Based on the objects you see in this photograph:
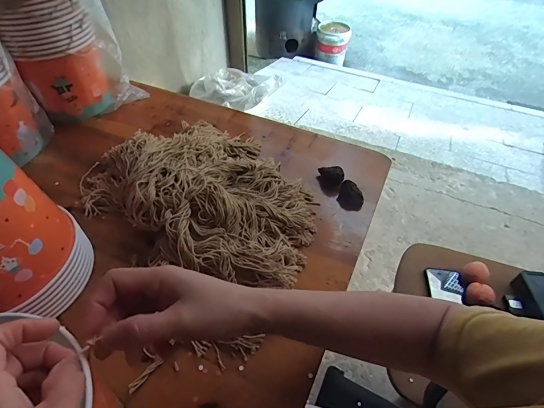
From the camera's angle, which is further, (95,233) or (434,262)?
(434,262)

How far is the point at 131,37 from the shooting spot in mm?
1028

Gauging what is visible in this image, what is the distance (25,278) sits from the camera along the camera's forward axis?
1.104ft

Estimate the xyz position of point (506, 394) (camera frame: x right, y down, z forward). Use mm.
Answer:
(170, 138, 238)

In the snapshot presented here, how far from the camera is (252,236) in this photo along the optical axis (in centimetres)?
43.0

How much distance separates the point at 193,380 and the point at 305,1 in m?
2.595

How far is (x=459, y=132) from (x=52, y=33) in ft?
6.644

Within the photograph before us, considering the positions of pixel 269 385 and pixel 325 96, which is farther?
pixel 325 96

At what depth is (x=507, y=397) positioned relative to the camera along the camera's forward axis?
0.237 m

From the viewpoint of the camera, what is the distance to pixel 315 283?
42.5cm

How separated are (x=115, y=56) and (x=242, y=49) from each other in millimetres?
1004

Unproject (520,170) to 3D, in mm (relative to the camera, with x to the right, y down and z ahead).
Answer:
(1218, -163, 1608)

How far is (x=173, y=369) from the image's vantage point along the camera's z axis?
0.353 m

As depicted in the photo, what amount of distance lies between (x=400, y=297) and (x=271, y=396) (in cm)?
16.9

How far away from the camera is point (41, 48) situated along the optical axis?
1.702 feet

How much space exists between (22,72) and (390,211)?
1249mm

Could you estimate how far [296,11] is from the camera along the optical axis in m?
2.453

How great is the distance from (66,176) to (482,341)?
595 millimetres

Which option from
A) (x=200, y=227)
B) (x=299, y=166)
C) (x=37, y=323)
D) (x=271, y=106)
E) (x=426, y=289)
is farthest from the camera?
(x=271, y=106)

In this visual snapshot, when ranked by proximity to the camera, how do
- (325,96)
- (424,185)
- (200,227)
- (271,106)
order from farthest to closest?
(325,96)
(271,106)
(424,185)
(200,227)

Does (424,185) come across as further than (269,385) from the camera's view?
Yes

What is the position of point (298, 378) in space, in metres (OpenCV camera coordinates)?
(0.028, 0.187, 0.352)

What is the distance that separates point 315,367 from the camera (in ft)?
1.170
